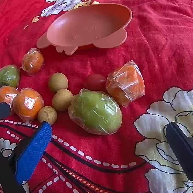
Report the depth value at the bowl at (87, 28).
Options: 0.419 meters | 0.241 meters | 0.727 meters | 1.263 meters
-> 0.241 meters
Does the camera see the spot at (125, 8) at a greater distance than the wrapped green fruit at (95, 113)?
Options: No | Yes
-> Yes
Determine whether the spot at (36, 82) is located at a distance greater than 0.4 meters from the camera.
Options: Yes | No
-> No
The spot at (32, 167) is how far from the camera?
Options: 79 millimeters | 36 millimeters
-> 79 millimeters
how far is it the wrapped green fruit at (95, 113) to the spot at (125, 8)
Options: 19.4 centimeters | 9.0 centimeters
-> 19.4 centimeters
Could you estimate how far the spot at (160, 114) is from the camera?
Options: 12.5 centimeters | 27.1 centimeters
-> 12.5 centimeters
